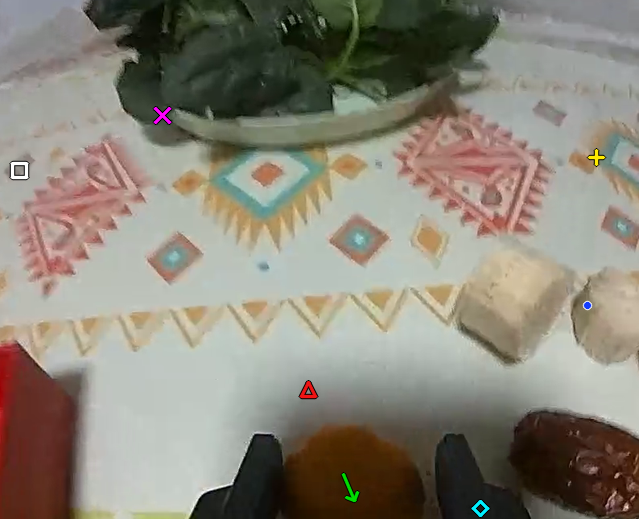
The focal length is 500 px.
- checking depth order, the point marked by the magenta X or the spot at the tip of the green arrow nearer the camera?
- The spot at the tip of the green arrow sits closer.
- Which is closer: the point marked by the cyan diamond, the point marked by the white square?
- The point marked by the cyan diamond is nearer the lens.
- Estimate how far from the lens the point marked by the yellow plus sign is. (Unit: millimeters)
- Depth: 216 millimeters.
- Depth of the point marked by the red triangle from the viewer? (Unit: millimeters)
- 146 millimeters from the camera.
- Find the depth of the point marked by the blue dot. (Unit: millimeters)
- About 143 millimeters.
